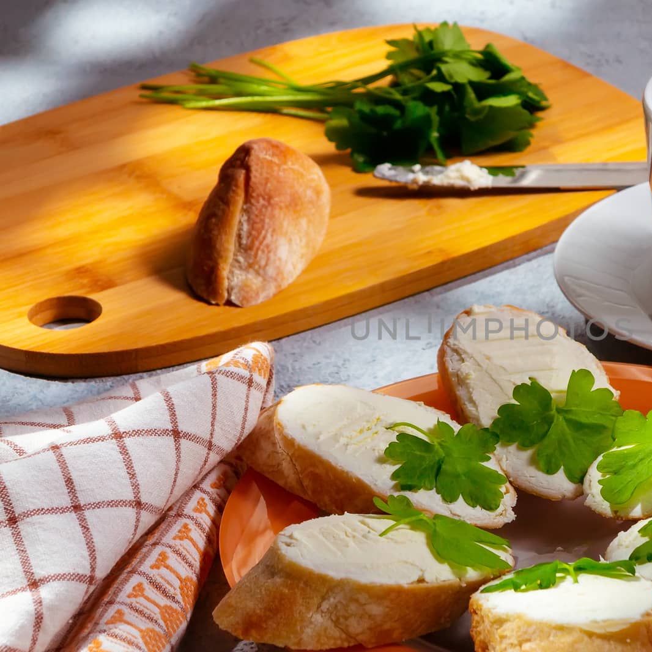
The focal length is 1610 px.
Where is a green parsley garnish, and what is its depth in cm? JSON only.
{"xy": [396, 111], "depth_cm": 62.1}
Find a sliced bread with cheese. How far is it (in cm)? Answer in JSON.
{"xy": [345, 588], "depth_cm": 39.0}
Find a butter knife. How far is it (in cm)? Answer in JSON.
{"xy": [546, 176], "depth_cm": 60.6}
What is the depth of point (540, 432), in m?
0.438
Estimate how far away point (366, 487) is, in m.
0.425
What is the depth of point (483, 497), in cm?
41.9
